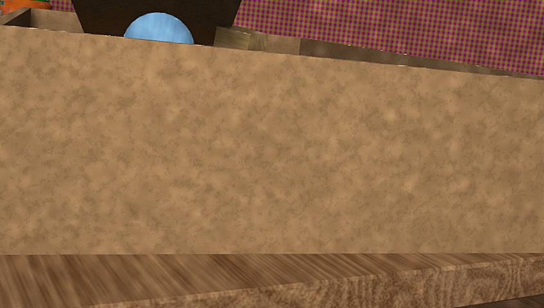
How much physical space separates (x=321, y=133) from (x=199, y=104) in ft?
0.250

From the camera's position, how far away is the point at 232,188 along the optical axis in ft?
1.268

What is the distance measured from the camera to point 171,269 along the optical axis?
0.361m

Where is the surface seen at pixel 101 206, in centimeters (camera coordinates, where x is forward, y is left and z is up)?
(36.5, 9.4, -2.9)

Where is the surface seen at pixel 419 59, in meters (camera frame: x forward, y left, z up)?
(0.680, -0.151, 0.097)

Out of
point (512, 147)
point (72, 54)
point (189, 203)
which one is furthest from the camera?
point (512, 147)

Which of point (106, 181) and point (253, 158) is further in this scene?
point (253, 158)

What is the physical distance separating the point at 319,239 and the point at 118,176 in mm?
129

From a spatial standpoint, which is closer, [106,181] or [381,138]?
[106,181]

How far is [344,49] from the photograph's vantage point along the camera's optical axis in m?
0.852

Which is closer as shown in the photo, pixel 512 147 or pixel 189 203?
pixel 189 203

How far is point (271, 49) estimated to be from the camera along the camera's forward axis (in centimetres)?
99.1

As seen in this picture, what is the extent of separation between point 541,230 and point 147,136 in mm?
283

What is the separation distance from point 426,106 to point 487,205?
0.280ft

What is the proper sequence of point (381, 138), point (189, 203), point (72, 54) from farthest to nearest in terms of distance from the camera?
point (381, 138)
point (189, 203)
point (72, 54)

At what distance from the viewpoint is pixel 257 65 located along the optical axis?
1.231 feet

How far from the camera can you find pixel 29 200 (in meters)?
0.352

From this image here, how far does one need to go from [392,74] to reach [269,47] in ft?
1.977

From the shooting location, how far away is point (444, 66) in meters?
0.638

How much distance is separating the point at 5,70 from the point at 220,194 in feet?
0.435

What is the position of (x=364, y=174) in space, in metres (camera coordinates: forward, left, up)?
(0.412, -0.057, -0.013)

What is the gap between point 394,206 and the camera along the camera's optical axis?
42.4 cm

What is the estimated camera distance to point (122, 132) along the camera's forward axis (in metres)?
0.360
